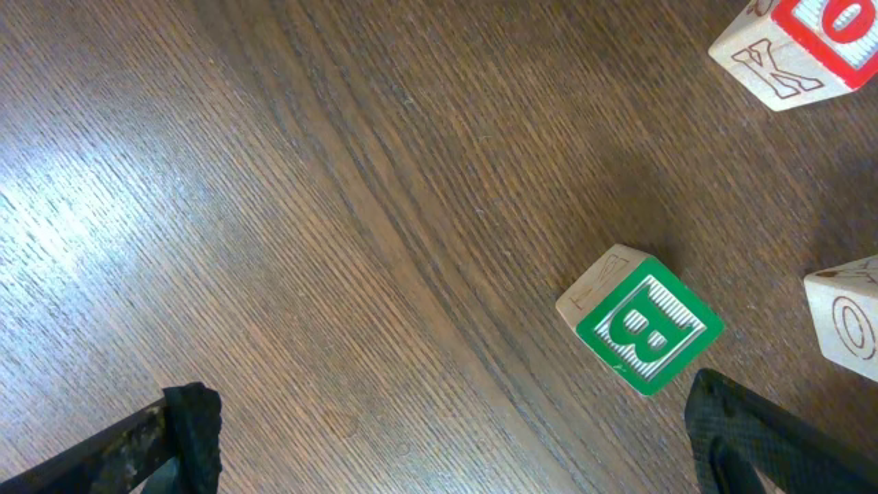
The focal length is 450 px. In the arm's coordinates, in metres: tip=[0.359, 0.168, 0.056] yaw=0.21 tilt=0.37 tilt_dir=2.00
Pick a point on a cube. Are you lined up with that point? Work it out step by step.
Cube: pixel (840, 287)
Where the gripper would land: (452, 327)
Error right in the picture ≈ 0.116 m
Error up in the picture ≈ 0.019 m
Picture right, in the arm's axes = (cos(yaw), sin(yaw)) = (cos(0.21), sin(0.21)) = (0.978, 0.208)
Picture up, in the arm's axes = (-sin(yaw), cos(yaw)) = (-0.208, 0.978)
Move = error right × picture right + error up × picture up = 0.116 × (0.978, 0.208) + 0.019 × (-0.208, 0.978) = (0.109, 0.043) m
Target = tip + move = (0.359, 0.168) + (0.109, 0.043) = (0.468, 0.211) m
Distance to move = √(0.109² + 0.043²) = 0.117 m
Lined up (within 0.02 m)? 0.117 ≥ 0.02, so no
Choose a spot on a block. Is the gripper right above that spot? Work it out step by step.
Block: pixel (797, 47)
Where the gripper would land: (452, 327)
Error right in the picture ≈ 0.088 m
Error up in the picture ≈ 0.083 m
Picture right, in the arm's axes = (cos(yaw), sin(yaw)) = (cos(0.21), sin(0.21)) = (0.978, 0.208)
Picture up, in the arm's axes = (-sin(yaw), cos(yaw)) = (-0.208, 0.978)
Move = error right × picture right + error up × picture up = 0.088 × (0.978, 0.208) + 0.083 × (-0.208, 0.978) = (0.069, 0.099) m
Target = tip + move = (0.359, 0.168) + (0.069, 0.099) = (0.428, 0.267) m
Distance to move = √(0.069² + 0.099²) = 0.121 m
Lined up (within 0.02 m)? 0.121 ≥ 0.02, so no
